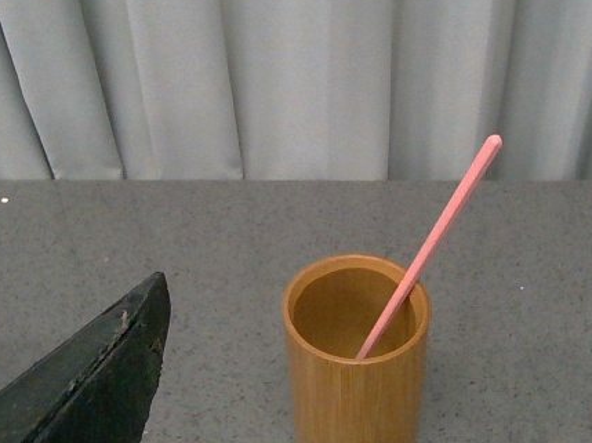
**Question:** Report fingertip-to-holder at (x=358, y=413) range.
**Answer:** 21.6 cm

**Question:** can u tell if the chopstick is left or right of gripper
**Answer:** right

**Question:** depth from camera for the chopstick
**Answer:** 30.3 cm

